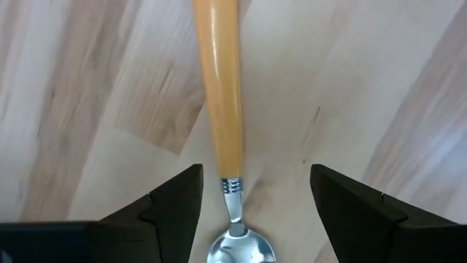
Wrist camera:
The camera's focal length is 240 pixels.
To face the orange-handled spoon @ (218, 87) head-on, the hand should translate 0.018 m to the left and 0.038 m up.
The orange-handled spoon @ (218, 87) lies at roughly 0.109 m from the camera.
